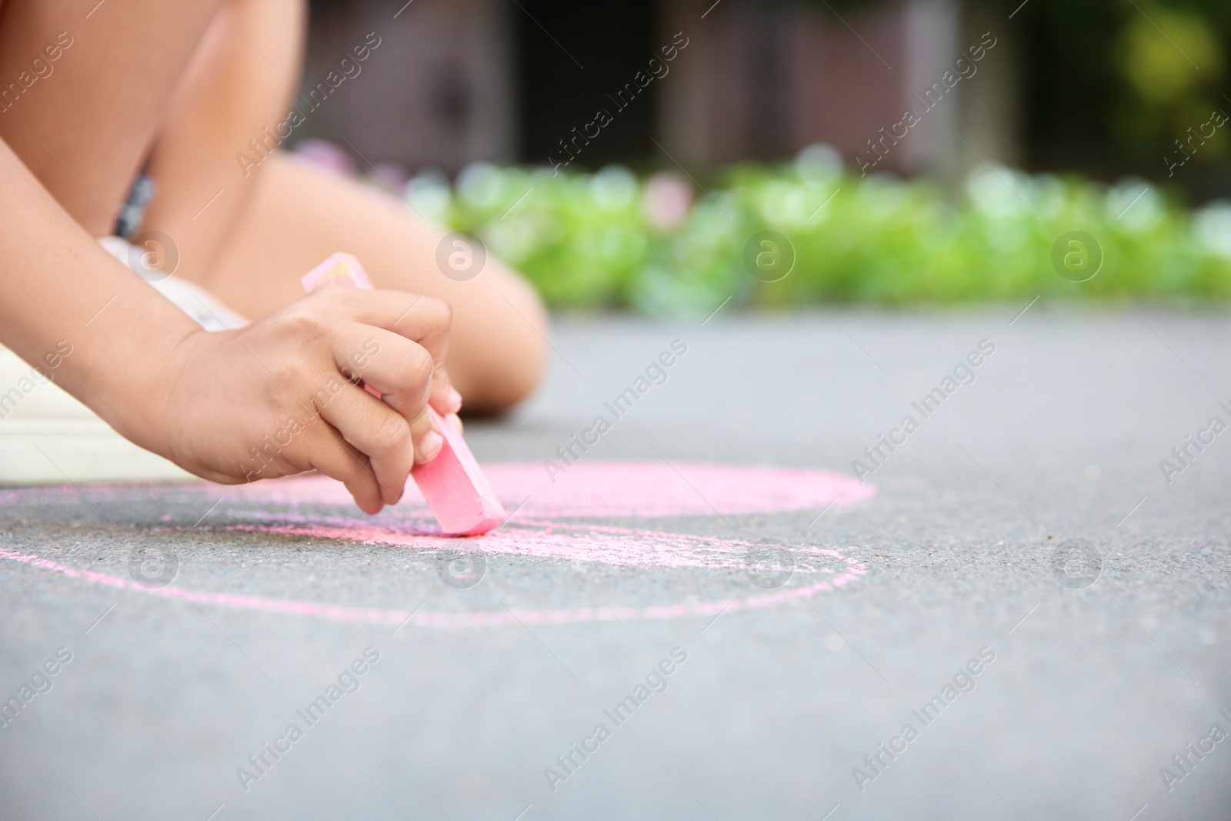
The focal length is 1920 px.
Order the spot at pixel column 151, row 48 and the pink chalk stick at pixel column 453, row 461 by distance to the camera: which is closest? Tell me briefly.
Going with the pink chalk stick at pixel column 453, row 461.
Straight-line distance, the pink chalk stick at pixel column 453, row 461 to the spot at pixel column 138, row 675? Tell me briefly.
Just about 13.9 cm.
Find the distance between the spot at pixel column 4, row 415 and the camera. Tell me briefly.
Roughly 72.6 cm.
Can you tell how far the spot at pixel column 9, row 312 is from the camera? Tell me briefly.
Depth: 57.2 cm.
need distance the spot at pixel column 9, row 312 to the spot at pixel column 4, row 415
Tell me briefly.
About 16.5 cm apart.
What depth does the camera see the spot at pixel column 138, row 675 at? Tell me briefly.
I'd say 47.9 cm.
